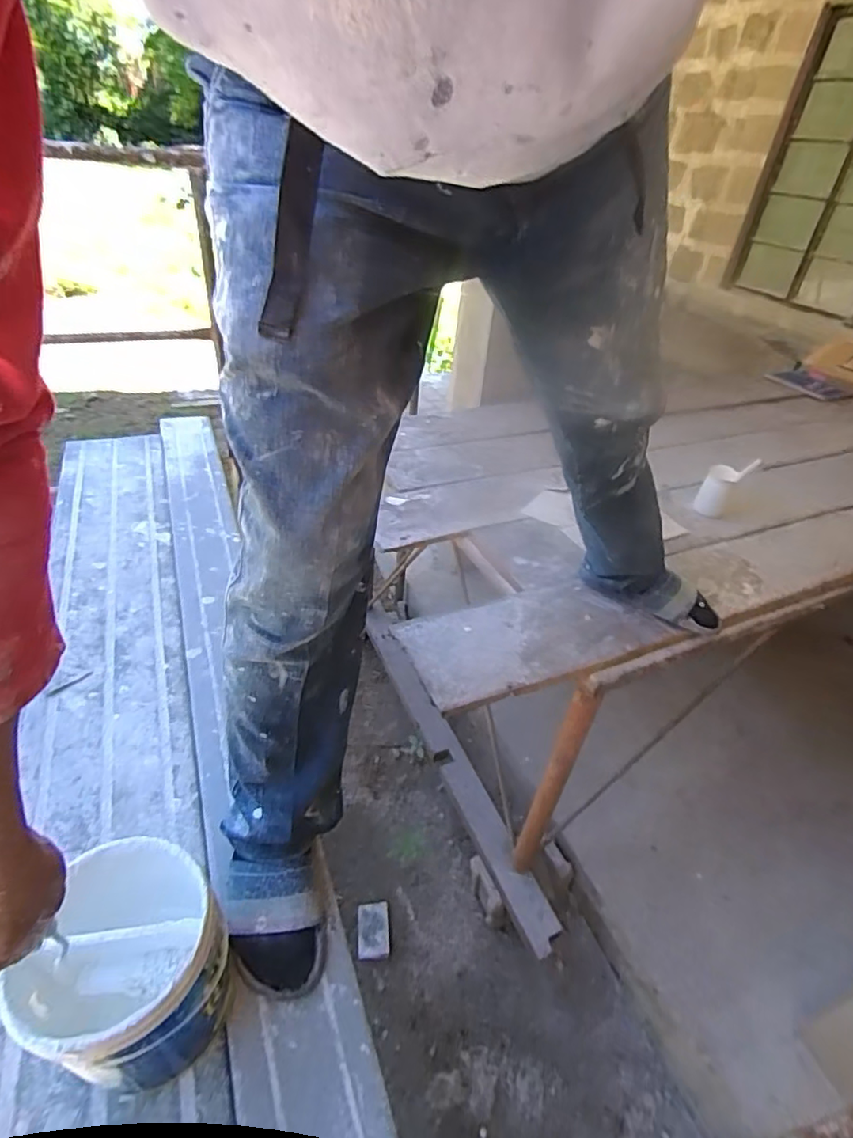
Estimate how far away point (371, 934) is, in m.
1.43
